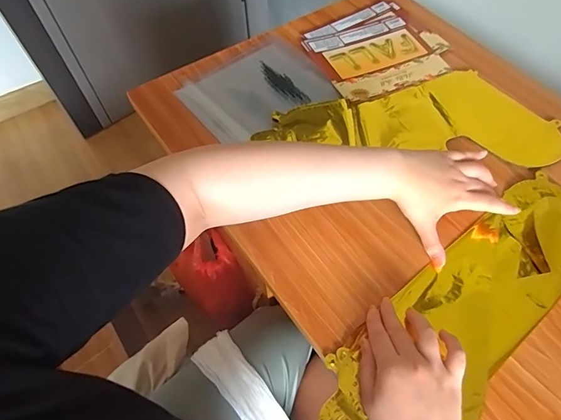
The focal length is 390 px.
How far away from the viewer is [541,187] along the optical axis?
504 mm

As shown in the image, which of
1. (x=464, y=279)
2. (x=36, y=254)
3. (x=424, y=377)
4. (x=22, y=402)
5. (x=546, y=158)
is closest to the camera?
(x=22, y=402)

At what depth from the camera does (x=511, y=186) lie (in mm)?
509

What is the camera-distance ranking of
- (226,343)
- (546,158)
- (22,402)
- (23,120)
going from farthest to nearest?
(23,120), (226,343), (546,158), (22,402)

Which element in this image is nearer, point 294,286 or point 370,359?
point 370,359

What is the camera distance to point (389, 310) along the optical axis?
42.2 centimetres

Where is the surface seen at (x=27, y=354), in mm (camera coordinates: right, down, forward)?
(-146, 84, 235)

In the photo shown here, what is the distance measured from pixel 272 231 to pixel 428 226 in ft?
0.622

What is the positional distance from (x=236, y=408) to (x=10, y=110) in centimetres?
164.5

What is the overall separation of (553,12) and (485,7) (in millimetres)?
132

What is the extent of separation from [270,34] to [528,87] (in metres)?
0.443

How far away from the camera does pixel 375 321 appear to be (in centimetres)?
41.2

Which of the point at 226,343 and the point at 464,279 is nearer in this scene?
the point at 464,279

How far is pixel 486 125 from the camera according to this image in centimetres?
57.0

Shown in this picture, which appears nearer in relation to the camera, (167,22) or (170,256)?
(170,256)

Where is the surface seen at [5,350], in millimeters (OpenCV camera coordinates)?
(-152, 78, 225)

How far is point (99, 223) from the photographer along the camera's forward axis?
29.8 cm

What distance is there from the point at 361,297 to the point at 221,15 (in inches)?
65.36

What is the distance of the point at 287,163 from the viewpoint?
1.305 feet

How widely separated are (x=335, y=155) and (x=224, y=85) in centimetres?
30.9

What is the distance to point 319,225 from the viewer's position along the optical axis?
48.8 cm

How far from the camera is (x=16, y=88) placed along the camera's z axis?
1.607 metres

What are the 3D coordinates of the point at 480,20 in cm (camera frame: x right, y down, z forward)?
(43.3, -40.9, 82.4)
